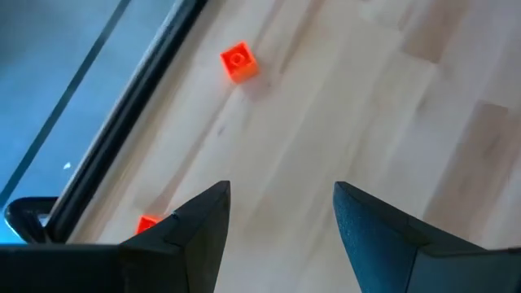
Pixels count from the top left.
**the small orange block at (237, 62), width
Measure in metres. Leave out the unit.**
0.034

